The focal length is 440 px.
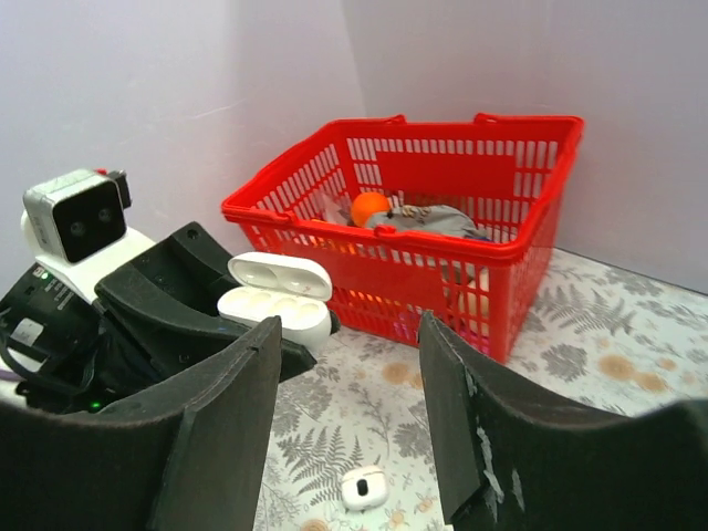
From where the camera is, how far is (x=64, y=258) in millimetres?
239

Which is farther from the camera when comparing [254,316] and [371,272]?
[371,272]

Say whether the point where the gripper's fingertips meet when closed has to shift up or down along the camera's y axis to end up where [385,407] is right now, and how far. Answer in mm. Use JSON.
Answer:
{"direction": "down", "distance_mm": 168}

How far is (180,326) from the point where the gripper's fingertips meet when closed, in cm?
11.9

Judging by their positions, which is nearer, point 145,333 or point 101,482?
point 101,482

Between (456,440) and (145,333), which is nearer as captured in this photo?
(456,440)

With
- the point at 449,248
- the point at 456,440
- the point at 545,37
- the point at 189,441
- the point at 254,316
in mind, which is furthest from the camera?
the point at 545,37

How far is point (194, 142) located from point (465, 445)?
0.780 meters

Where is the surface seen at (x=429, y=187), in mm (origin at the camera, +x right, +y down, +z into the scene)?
(135, -148, 778)

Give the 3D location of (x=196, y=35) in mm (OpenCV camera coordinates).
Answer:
(-258, -383, 704)

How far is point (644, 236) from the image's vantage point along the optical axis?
2.134ft

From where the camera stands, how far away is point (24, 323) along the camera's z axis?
0.277 meters

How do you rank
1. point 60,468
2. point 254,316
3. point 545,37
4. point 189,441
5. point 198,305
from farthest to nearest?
point 545,37 → point 198,305 → point 254,316 → point 189,441 → point 60,468

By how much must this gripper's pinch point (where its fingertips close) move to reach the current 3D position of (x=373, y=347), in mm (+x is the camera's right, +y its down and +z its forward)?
(31, 102, 532)

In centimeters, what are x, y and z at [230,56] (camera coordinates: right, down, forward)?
(-21.5, -37.0, 74.9)

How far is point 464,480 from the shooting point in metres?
0.089

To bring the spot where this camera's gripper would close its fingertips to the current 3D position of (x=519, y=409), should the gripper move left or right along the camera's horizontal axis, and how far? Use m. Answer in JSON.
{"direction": "right", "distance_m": 0.028}

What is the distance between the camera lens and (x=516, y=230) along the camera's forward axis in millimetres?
738

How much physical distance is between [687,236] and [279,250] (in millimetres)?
584

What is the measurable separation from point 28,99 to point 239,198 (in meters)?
0.311

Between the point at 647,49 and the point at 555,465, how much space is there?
651 mm

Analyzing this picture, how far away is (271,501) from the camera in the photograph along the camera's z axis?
52.6cm

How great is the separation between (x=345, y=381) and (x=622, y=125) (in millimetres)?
530

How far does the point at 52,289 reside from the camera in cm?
28.2

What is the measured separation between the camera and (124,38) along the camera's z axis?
0.642 m

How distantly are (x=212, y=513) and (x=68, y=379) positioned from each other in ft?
0.983

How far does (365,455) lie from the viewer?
544mm
